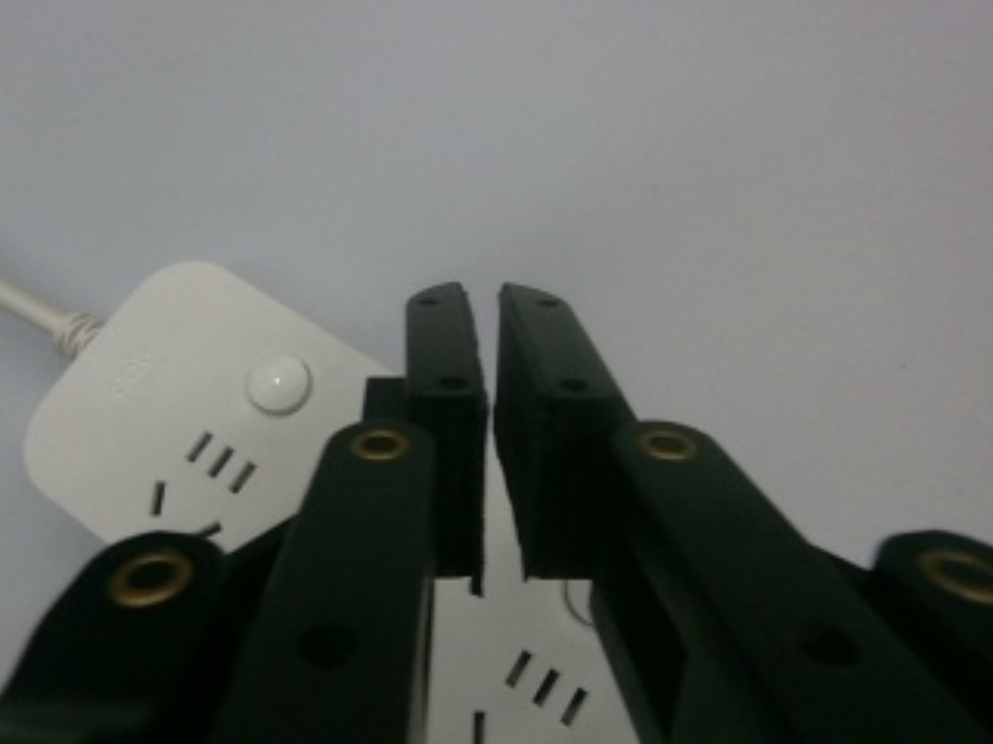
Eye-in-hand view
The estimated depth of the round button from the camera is 15.8 centimeters.
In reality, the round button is 1.5 centimeters wide.
